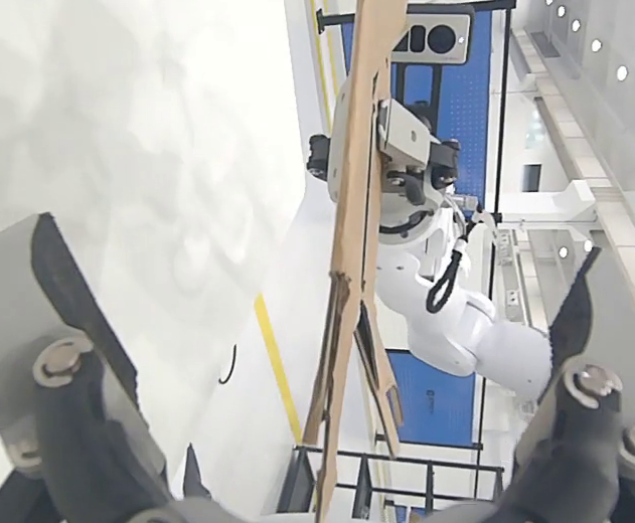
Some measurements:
**Question:** Which one's nearer, pixel (15, 284) or pixel (310, 479)?
**Answer:** pixel (15, 284)

**Question:** Tell me the distance between the camera and pixel (73, 317).
**Answer:** 8.9 centimeters

**Question:** Pixel (549, 519) and pixel (631, 122): which is further from the camera?
**Answer:** pixel (631, 122)

**Question:** For this image, determine the depth of pixel (533, 30).
**Answer:** 669.6 centimeters

**Question:** How far is pixel (121, 290) from where the picture was taken?
**Answer:** 34.9 centimeters

**Question:** distance from pixel (15, 284) to pixel (631, 122)?
**Answer:** 700.6 centimeters

